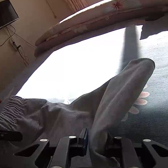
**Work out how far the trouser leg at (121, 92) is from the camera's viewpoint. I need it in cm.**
It's about 14.2 cm away.

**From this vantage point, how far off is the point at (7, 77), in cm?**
Its depth is about 158.1 cm.

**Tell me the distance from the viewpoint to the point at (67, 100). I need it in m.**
Close to 0.354 m.

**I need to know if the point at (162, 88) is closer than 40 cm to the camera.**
yes

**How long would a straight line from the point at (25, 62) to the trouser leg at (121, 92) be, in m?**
1.943 m

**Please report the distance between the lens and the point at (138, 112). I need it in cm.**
It's 21.0 cm away.

